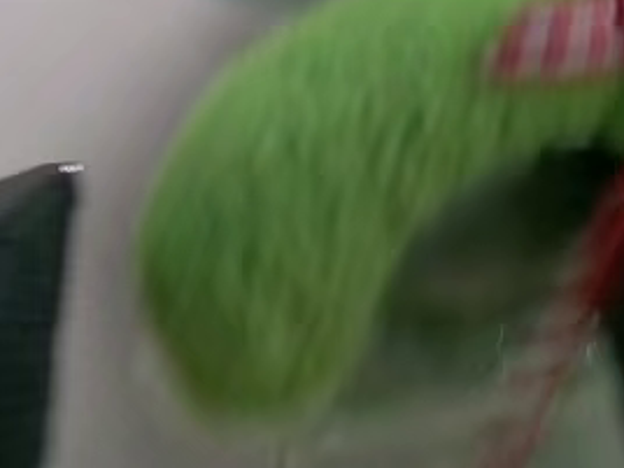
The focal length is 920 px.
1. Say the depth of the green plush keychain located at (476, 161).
approximately 0.084 metres
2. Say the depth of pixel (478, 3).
approximately 0.084 metres
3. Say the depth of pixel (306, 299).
approximately 0.087 metres
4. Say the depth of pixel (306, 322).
approximately 0.088 metres
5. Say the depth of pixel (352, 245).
approximately 0.085 metres
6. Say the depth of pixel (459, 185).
approximately 0.088 metres
